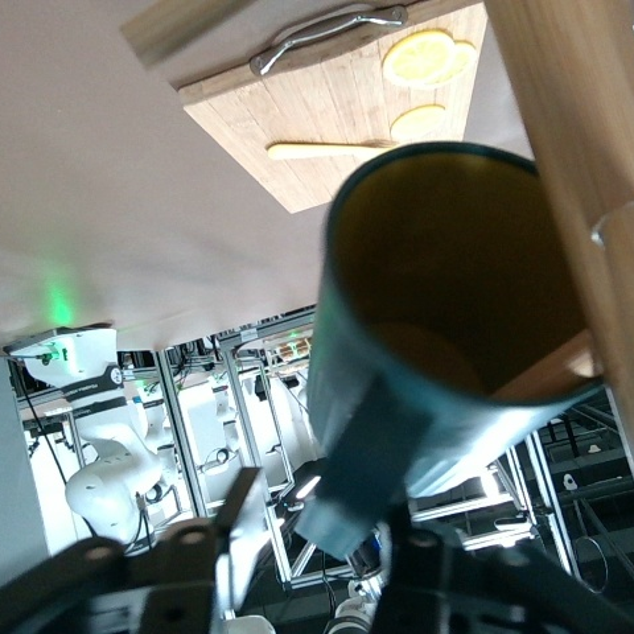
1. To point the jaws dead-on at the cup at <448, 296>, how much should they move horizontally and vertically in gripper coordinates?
44 millimeters to the right, 70 millimeters up.
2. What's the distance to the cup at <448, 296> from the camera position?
About 181 millimeters.
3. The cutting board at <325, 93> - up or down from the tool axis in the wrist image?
Up.
